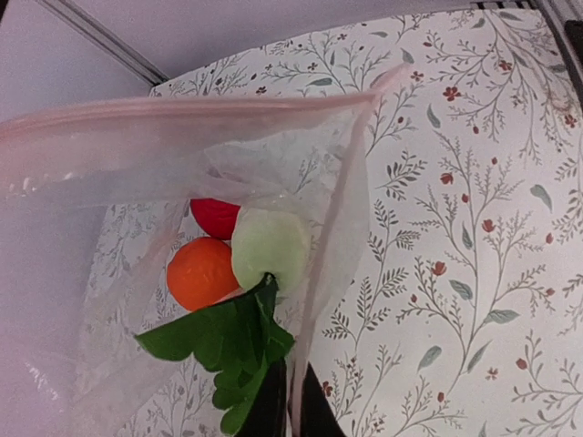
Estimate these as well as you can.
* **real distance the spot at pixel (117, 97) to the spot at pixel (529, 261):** 28 inches.
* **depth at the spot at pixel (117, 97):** 21 inches.
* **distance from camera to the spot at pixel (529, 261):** 8 inches.
